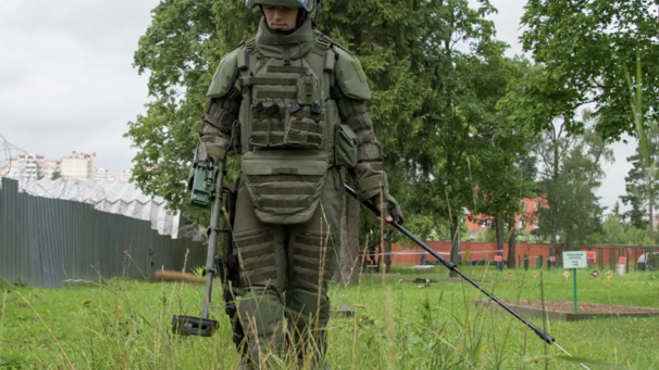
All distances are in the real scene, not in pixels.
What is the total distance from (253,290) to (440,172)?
76.9 feet

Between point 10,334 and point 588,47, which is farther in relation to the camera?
point 588,47

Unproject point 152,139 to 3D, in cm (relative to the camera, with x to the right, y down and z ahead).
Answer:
(-654, -167, 2866)

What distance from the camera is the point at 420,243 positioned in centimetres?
401

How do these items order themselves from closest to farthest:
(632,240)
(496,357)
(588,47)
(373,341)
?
(496,357)
(373,341)
(588,47)
(632,240)

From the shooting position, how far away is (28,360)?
4.50 m

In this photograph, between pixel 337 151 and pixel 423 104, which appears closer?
pixel 337 151

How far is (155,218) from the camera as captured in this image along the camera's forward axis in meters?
35.5

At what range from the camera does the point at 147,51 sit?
1006 inches

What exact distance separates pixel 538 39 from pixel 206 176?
40.9 feet

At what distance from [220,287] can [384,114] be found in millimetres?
14125

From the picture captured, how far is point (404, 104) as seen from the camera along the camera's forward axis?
18.5m

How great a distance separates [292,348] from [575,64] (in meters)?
11.7

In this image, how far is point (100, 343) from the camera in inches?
146

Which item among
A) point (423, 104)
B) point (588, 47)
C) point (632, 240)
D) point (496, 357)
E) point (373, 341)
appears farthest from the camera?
point (632, 240)

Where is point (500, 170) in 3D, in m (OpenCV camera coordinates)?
(6.22, -0.52, 28.19)

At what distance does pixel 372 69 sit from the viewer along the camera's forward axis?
17709mm

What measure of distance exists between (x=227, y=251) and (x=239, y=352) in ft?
2.32

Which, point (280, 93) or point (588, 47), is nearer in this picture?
point (280, 93)

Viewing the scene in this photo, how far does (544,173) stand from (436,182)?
28.3 metres

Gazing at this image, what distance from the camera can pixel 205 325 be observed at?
310 centimetres

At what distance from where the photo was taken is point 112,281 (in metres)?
10.2

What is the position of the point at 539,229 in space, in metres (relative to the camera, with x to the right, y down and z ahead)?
(16.04, 3.39, 59.25)
